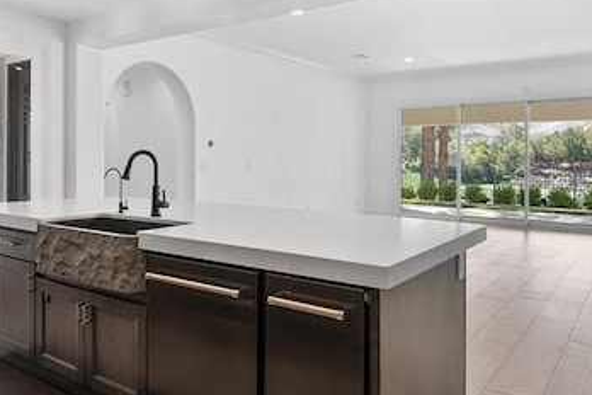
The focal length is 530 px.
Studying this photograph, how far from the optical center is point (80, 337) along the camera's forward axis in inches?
98.4

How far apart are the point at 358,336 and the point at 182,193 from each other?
197 inches

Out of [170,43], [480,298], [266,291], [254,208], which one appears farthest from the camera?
[170,43]

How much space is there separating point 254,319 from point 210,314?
0.67 ft

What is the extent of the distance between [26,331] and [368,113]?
8.95 m

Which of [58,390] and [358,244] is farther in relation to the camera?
[58,390]

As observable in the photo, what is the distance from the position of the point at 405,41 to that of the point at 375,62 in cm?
161

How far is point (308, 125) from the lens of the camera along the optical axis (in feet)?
29.0

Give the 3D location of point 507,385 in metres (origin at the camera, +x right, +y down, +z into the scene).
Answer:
(1.12, 1.01, 3.20)

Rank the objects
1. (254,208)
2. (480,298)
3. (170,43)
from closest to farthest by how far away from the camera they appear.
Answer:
1. (254,208)
2. (480,298)
3. (170,43)

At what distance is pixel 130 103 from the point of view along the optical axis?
7141mm

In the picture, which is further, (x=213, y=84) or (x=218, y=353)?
(x=213, y=84)

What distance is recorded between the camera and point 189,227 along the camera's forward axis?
2.39m

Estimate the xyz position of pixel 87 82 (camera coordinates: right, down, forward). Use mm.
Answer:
(-2106, -1161, 5089)

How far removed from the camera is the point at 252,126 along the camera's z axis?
7.47 meters

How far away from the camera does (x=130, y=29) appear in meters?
4.51

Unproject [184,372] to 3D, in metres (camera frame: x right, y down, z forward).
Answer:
(-0.45, 0.69, 2.14)

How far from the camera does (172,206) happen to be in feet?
10.6

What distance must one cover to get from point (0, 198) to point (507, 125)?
27.3 feet

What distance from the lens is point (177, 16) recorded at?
4.24 meters

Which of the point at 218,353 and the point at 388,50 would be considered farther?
the point at 388,50

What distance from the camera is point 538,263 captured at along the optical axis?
6629 millimetres

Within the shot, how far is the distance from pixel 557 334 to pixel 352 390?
2846 millimetres
